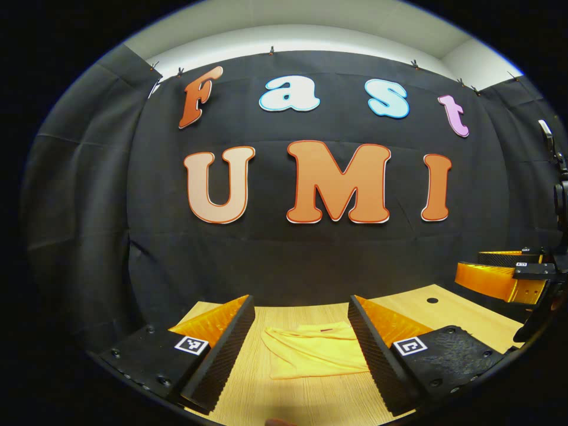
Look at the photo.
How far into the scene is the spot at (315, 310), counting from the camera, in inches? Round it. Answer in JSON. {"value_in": 25}
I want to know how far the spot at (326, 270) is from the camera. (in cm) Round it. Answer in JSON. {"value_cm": 68}
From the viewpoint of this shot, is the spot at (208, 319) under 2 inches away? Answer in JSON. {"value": false}
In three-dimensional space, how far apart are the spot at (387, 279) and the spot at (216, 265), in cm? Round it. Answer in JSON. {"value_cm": 72}
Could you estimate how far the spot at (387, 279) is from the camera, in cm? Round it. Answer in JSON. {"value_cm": 67}
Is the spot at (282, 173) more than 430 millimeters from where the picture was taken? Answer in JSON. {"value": true}
